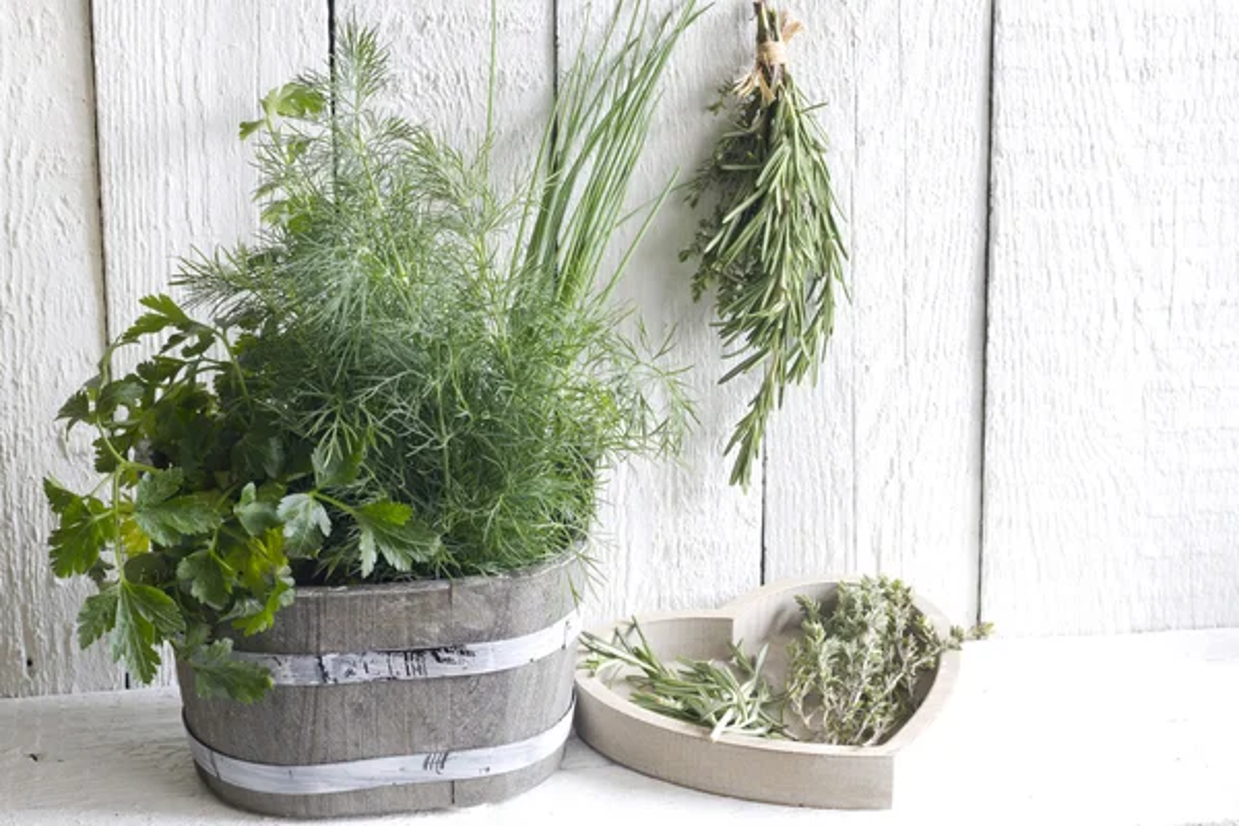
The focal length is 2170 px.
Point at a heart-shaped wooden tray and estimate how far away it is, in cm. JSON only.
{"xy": [742, 750], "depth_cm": 132.6}
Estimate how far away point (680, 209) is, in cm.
150.6
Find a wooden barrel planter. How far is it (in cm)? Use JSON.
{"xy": [397, 696], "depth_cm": 127.1}
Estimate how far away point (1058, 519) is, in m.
1.610
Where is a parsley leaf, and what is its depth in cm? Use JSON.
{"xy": [143, 626], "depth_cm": 119.7}
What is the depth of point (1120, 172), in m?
1.572
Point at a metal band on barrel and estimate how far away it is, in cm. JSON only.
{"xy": [380, 765], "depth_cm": 128.4}
